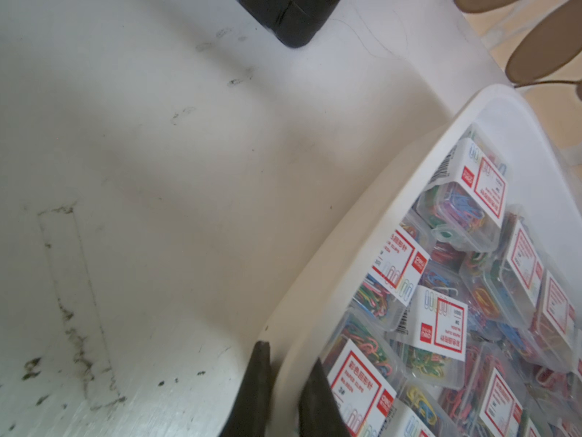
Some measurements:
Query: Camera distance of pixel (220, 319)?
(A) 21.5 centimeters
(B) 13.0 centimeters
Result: B
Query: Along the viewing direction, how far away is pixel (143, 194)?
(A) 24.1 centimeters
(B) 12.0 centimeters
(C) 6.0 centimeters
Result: B
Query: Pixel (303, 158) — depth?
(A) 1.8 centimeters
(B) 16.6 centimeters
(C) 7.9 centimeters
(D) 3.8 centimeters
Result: B
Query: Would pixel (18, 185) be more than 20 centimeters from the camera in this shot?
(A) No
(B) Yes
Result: A
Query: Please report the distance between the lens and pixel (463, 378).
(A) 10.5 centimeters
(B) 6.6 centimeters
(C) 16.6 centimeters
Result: C
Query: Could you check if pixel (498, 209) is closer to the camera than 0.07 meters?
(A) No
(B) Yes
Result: A
